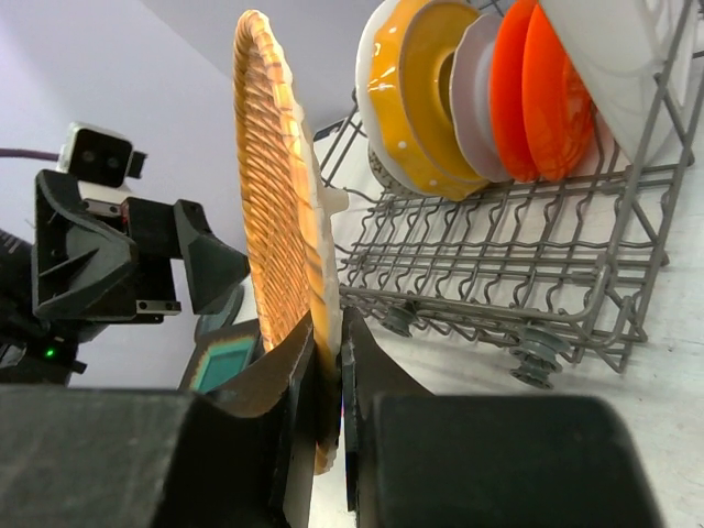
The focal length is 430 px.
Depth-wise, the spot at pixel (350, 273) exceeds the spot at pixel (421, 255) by eight centimetres.
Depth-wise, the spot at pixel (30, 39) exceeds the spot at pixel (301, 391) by sixty-two centimetres.
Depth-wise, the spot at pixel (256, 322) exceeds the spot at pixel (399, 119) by twenty-nine centimetres.
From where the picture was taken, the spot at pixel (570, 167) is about thirty-six centimetres away.
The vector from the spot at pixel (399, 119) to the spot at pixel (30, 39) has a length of seventy-one centimetres.
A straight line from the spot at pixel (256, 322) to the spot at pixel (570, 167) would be forty-seven centimetres long.
